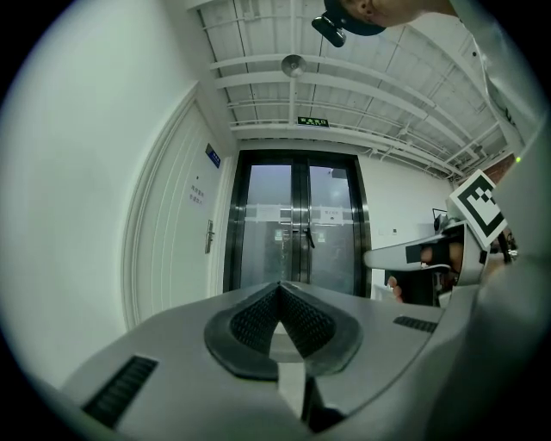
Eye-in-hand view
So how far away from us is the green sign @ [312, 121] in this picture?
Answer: Roughly 3.7 ft
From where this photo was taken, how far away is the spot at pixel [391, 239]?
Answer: Roughly 4.8 ft
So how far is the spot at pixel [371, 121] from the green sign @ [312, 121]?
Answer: Roughly 3.4 ft
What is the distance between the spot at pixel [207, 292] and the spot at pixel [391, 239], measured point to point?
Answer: Roughly 7.8 ft
